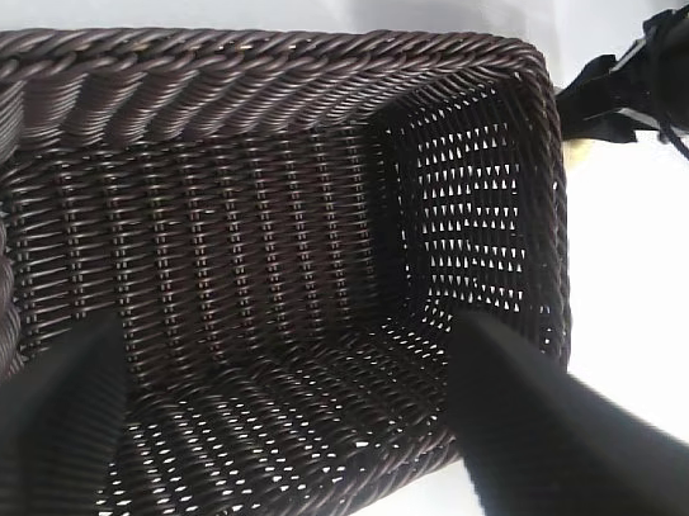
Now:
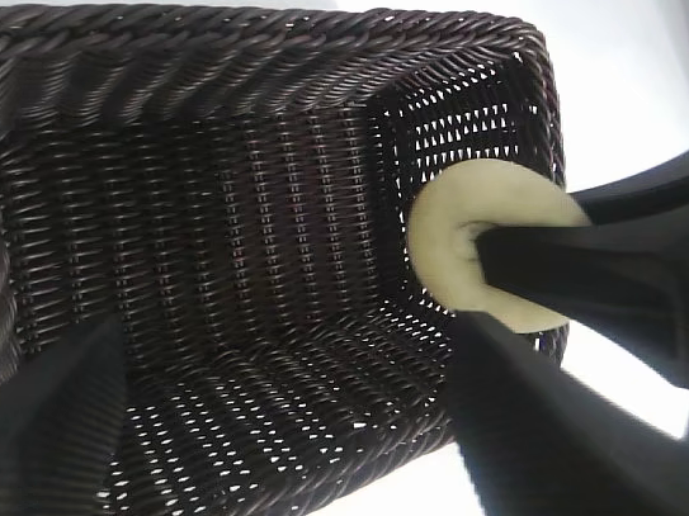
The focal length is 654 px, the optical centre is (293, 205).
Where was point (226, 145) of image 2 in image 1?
[229, 163]
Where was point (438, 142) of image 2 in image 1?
[439, 160]
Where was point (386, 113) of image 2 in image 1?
[387, 131]
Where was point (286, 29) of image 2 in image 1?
[288, 52]
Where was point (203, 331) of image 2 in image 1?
[205, 349]
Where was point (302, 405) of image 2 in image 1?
[304, 423]
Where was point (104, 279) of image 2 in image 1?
[108, 297]
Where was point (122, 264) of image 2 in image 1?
[125, 282]
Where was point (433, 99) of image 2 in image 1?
[434, 117]
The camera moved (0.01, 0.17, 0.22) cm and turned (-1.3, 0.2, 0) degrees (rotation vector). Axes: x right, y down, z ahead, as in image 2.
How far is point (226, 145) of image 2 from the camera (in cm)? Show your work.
Same point in image 1: (229, 163)
Lens distortion: small
Without the rotation = (229, 163) rotated by (1.3, -0.2, 0) degrees = (227, 148)
Disparity in y = 148 - 145 = 3 px, too small to triangulate
Estimated depth ≈ 33.1 cm
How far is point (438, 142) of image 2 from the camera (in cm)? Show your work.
Same point in image 1: (439, 160)
Lens distortion: small
Without the rotation = (439, 160) rotated by (1.3, -0.2, 0) degrees = (437, 145)
Disparity in y = 145 - 142 = 3 px, too small to triangulate
Estimated depth ≈ 35.4 cm
